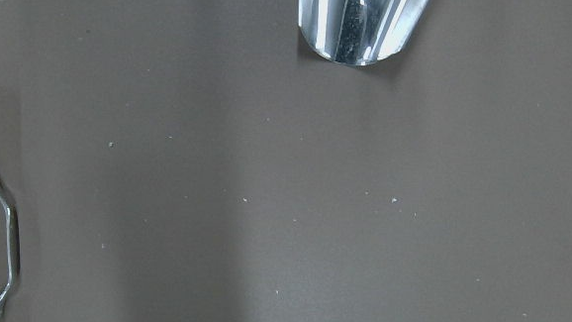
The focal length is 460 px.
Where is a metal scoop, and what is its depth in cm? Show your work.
Pixel: (374, 0)
Edges: (298, 8), (425, 8)
Size in pixels = 425 - 298 = 127 px
Actual size ≈ 8.1 cm
Distance = focal length * actual size / size in pixels = 460 * 8.1 / 127 = 29.3 cm
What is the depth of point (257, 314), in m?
0.330
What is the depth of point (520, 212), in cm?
31.3
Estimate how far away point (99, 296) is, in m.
0.336
